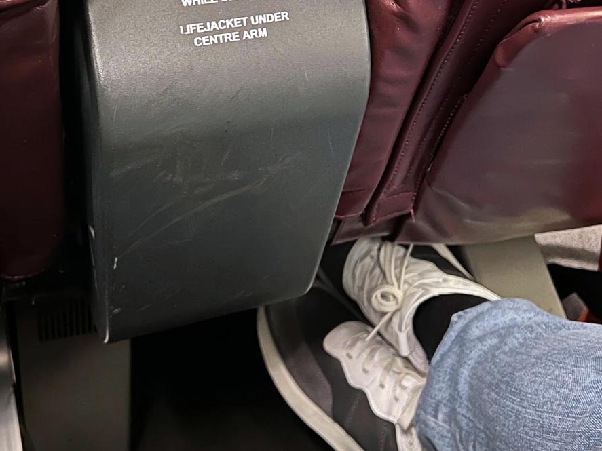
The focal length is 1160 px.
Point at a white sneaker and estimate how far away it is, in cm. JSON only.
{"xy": [399, 290], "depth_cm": 135.2}
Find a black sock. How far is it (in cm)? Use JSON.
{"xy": [439, 318], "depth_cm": 131.7}
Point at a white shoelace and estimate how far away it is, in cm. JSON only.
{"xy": [391, 289], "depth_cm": 135.1}
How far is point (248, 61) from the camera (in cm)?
93.0
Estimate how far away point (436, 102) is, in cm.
106.1
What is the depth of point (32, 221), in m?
1.014
